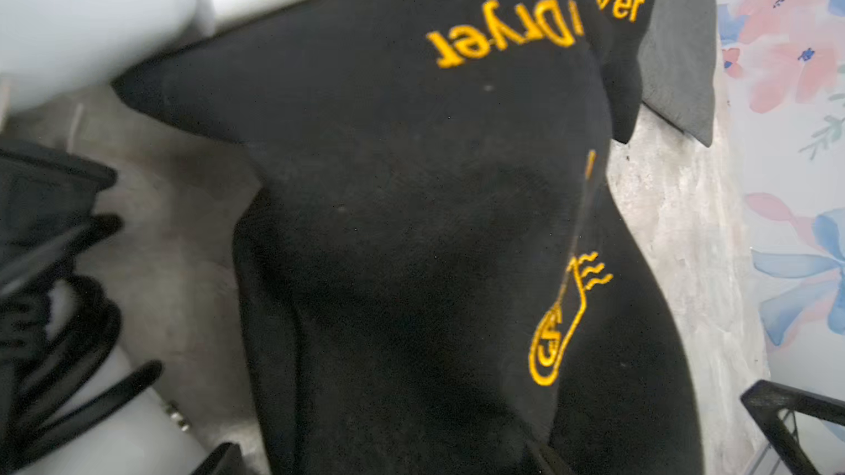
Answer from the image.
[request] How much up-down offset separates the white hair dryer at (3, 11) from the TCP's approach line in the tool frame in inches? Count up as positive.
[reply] +3.7
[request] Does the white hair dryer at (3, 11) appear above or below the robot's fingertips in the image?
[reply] above
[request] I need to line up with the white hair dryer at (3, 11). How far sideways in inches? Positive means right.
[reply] -2.6
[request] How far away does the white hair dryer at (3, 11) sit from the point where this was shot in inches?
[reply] 2.5
